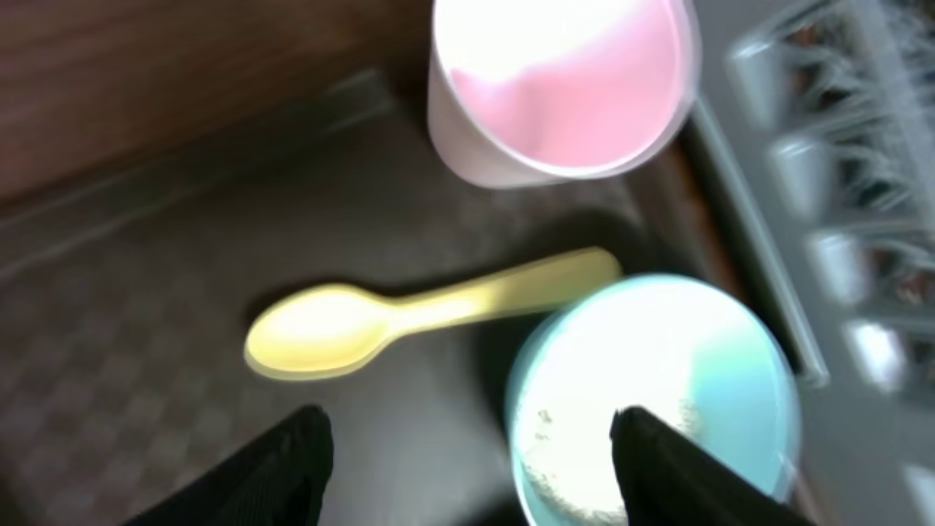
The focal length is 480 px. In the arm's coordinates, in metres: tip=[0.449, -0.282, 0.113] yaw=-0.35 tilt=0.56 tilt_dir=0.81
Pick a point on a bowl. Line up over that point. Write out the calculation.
Bowl: at (661, 314)
Going straight down, the gripper lands at: (406, 356)
Gap right in the picture ≈ 0.104 m
Gap up in the picture ≈ 0.019 m
Picture right, in the arm's axes = (cos(yaw), sin(yaw)) = (cos(-0.35), sin(-0.35)) = (0.939, -0.343)
Picture up, in the arm's axes = (-sin(yaw), cos(yaw)) = (0.343, 0.939)
Move = gap right * picture right + gap up * picture up = 0.104 * (0.939, -0.343) + 0.019 * (0.343, 0.939) = (0.104, -0.018) m
New position = tip + move = (0.449, -0.282) + (0.104, -0.018) = (0.553, -0.300) m
Length of the move = sqrt(0.104^2 + (-0.018)^2) = 0.106 m
Lined up before the move (within 0.02 m)? 0.106 >= 0.02, so no
